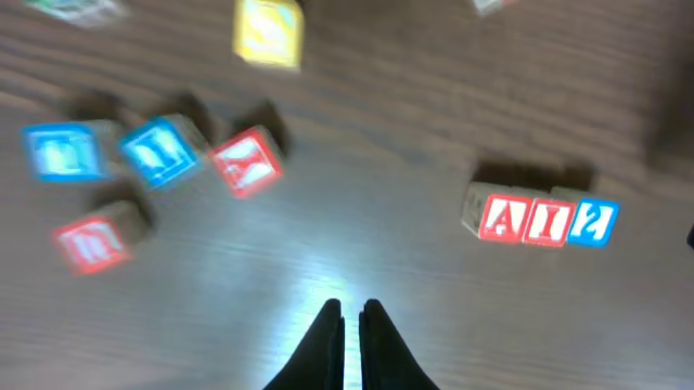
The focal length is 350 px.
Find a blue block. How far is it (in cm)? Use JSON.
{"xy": [596, 216], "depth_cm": 22.4}
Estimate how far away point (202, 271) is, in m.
0.24
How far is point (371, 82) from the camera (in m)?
0.22
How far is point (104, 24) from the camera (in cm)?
19.9
